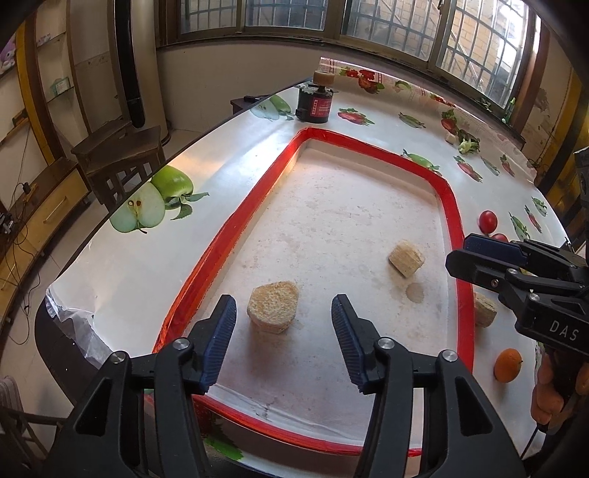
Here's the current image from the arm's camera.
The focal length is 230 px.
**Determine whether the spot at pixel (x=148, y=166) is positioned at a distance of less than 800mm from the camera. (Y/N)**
N.

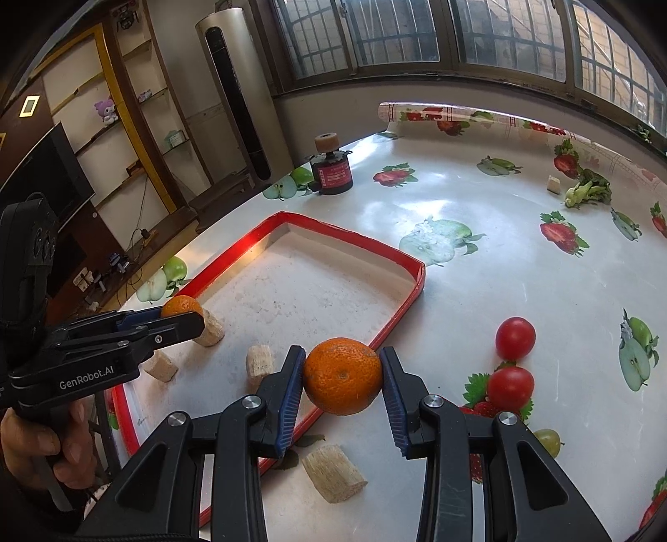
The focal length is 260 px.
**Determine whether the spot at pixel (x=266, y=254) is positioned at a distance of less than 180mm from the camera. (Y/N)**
N.

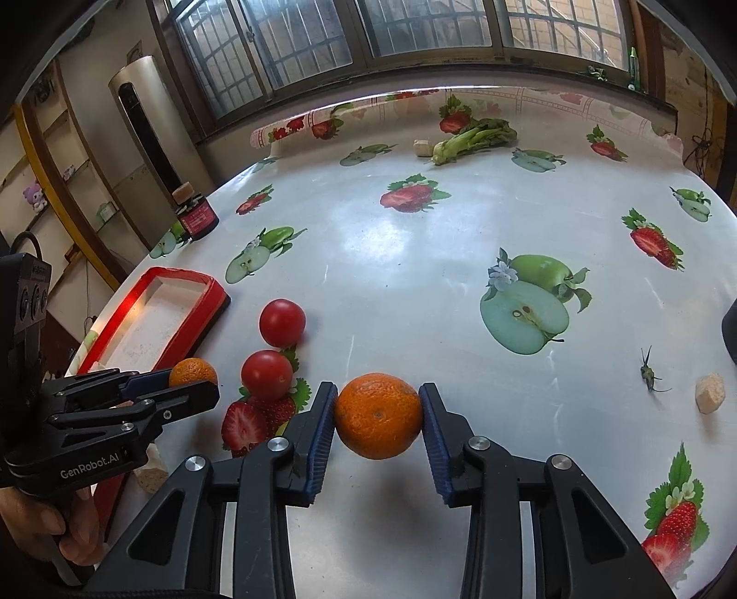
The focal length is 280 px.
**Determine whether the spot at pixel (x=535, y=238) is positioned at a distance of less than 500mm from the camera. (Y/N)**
Y.

